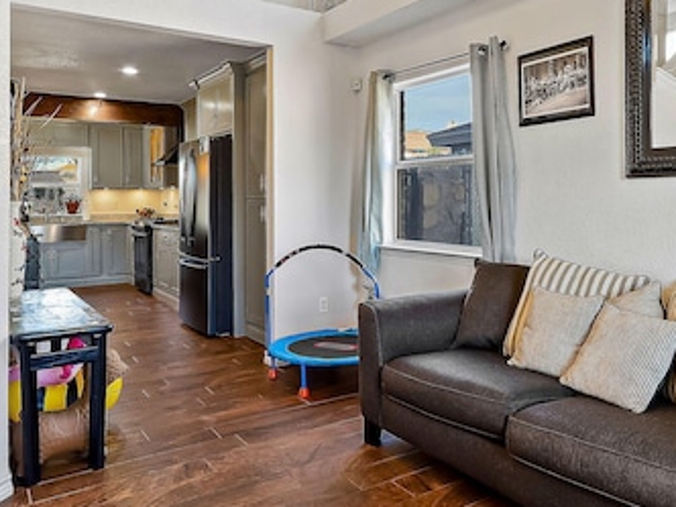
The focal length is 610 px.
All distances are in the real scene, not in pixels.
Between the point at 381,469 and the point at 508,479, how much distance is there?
75cm

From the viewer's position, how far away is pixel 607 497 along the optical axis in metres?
1.92

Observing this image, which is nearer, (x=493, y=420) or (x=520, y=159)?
(x=493, y=420)

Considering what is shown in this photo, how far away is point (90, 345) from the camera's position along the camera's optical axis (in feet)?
10.1

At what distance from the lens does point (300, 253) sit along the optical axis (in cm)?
484

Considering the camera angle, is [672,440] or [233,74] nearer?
[672,440]

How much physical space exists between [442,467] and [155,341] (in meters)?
3.53

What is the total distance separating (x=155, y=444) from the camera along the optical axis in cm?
337

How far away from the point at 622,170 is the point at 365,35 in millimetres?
2392

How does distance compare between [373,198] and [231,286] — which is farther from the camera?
[231,286]

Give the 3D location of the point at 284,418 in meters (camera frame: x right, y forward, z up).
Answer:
(-0.29, 3.66, -0.93)

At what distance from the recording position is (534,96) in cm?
332

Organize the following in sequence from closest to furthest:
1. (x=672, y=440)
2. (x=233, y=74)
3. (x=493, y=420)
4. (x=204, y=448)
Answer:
(x=672, y=440)
(x=493, y=420)
(x=204, y=448)
(x=233, y=74)

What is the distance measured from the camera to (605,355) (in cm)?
230

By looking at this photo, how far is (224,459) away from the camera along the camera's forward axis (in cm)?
314

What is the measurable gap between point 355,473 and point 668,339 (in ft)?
4.95

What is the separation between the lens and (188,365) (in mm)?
4908

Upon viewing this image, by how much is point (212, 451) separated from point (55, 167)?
7737 millimetres

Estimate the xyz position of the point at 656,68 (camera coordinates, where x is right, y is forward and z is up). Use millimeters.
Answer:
(1496, 2631, 866)

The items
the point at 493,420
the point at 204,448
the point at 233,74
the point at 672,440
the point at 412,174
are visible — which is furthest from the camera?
the point at 233,74

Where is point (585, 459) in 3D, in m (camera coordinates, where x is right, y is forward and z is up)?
(0.81, 1.97, -0.66)

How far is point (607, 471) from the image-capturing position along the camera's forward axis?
190 centimetres

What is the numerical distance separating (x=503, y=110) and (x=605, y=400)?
188 centimetres
